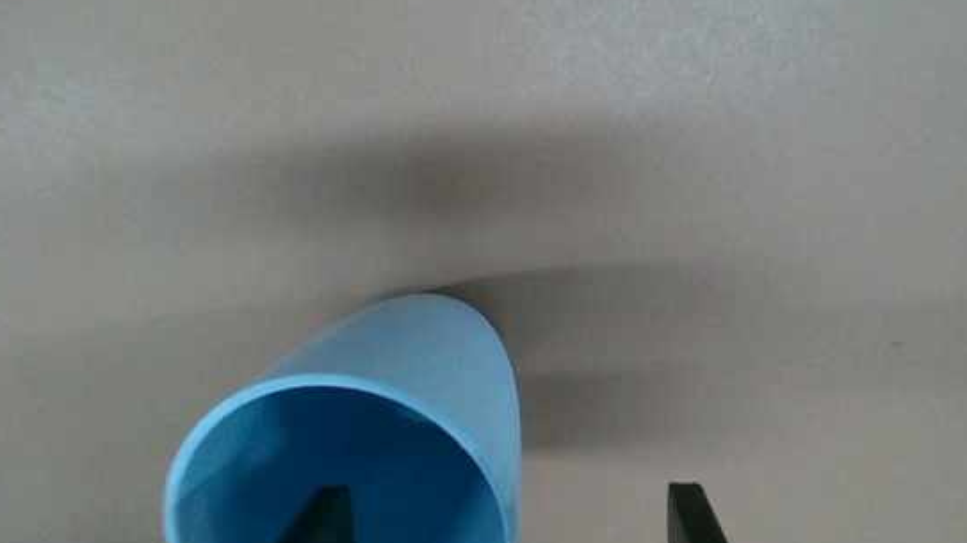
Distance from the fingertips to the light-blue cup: 7.4 cm.
